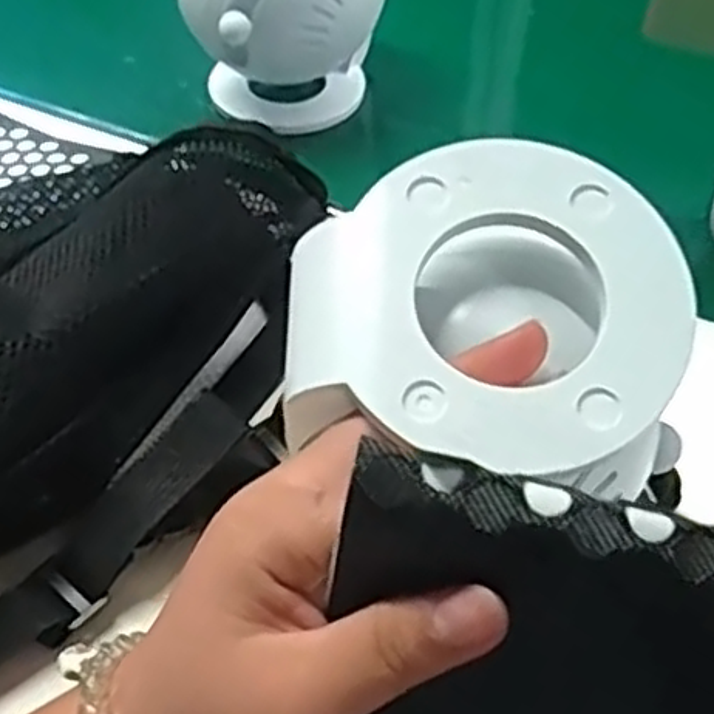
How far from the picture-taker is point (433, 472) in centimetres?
20.0

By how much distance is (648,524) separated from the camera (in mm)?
198

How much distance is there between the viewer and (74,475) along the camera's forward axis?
368 mm

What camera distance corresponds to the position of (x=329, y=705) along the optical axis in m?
0.205

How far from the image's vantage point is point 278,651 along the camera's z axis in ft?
0.693

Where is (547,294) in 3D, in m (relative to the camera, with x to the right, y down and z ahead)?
(0.054, -0.016, 0.280)

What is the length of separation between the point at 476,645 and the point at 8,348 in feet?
0.701

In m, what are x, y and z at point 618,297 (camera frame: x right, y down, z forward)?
(0.067, -0.014, 0.251)

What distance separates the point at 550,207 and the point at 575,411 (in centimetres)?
5.7

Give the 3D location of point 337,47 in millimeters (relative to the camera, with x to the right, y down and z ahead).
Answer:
(-11, -166, 556)

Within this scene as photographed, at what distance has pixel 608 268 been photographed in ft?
0.839

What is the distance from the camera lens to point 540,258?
0.279 metres

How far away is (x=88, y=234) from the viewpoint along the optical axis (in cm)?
40.1

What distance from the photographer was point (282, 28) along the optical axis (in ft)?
1.725
